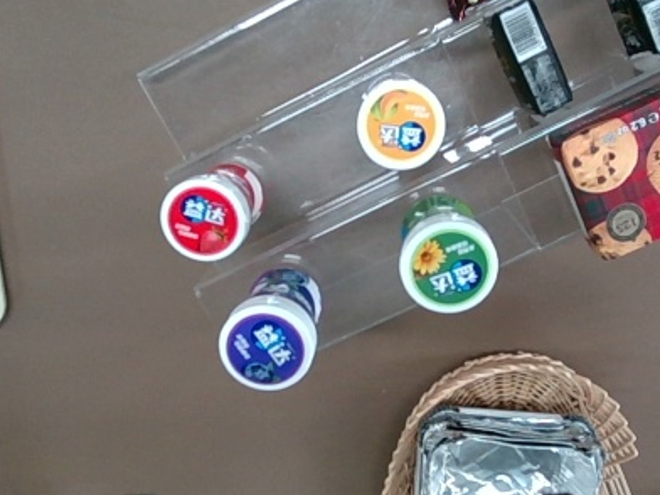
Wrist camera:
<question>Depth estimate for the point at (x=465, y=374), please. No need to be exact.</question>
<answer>Roughly 0.59 m from the viewpoint.</answer>
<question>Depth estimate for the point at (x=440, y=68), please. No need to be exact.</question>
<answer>Roughly 0.55 m from the viewpoint.</answer>
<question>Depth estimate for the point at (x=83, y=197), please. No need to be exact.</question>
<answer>Roughly 0.61 m from the viewpoint.</answer>
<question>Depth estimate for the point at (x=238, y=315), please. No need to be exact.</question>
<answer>Roughly 0.40 m from the viewpoint.</answer>
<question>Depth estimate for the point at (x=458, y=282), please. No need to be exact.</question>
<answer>Roughly 0.38 m from the viewpoint.</answer>
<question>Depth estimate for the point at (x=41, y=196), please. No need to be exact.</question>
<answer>Roughly 0.61 m from the viewpoint.</answer>
